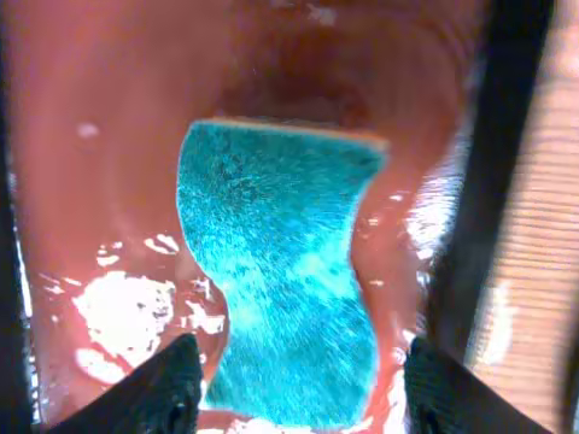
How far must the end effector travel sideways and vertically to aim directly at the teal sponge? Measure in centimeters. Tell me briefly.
1 cm to the left and 3 cm up.
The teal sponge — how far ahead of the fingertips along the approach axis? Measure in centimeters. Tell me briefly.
5 cm.
